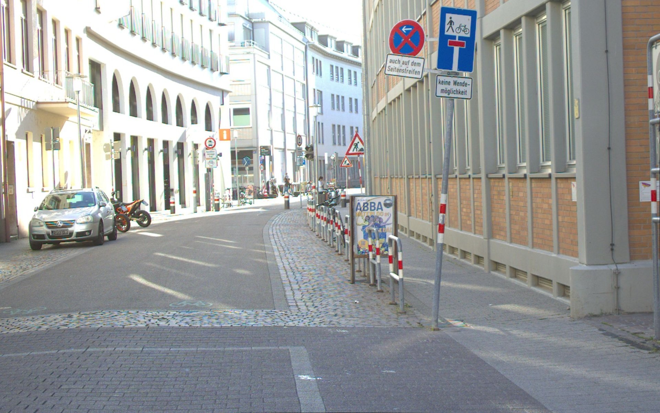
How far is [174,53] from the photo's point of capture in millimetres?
66604

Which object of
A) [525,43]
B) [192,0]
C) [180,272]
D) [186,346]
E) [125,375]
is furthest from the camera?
[192,0]

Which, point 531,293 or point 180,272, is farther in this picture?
point 180,272

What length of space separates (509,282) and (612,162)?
4.33 metres

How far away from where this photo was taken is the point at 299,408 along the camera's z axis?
25.6ft

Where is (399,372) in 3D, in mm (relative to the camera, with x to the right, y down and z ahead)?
(567, 1338, 9353)

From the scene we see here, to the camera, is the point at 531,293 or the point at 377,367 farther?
the point at 531,293

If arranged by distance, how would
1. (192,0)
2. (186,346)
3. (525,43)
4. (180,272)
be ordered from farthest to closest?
(192,0) > (180,272) > (525,43) > (186,346)

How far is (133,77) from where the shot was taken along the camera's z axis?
5613cm

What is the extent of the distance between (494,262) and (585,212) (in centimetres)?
493

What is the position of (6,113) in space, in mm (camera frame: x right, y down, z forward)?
(-8550, -2350, 31364)

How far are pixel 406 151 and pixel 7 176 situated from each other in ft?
34.7

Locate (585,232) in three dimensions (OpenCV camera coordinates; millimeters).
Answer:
(2785, 326, 12738)

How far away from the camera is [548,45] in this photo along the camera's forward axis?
47.4ft

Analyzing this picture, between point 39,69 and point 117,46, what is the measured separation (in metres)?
16.4

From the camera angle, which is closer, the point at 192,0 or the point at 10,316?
the point at 10,316

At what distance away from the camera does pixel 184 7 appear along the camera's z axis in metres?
70.2

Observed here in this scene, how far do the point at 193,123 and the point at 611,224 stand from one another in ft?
202

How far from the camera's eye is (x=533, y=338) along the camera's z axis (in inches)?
442

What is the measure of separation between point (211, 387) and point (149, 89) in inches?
2073

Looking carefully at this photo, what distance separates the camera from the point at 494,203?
17240 millimetres

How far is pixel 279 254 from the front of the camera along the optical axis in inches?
914

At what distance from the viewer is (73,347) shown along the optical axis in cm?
1079
